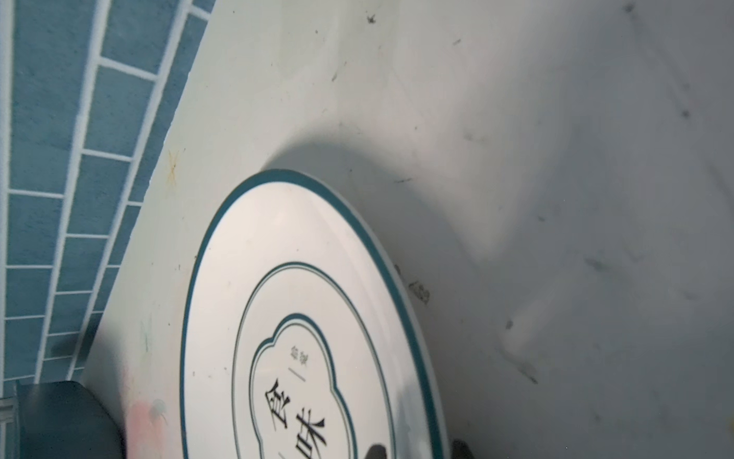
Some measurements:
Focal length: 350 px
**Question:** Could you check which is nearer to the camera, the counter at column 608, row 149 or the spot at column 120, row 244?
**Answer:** That's the counter at column 608, row 149.

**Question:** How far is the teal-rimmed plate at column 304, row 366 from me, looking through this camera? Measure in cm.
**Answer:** Estimated at 13.8 cm.

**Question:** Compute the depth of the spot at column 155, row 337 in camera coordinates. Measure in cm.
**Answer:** 32.3 cm, roughly.

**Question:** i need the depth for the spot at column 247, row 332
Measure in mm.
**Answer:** I'd say 175 mm.

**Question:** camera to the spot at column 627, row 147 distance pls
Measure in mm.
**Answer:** I'd say 68 mm.

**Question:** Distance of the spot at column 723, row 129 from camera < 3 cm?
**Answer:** No.

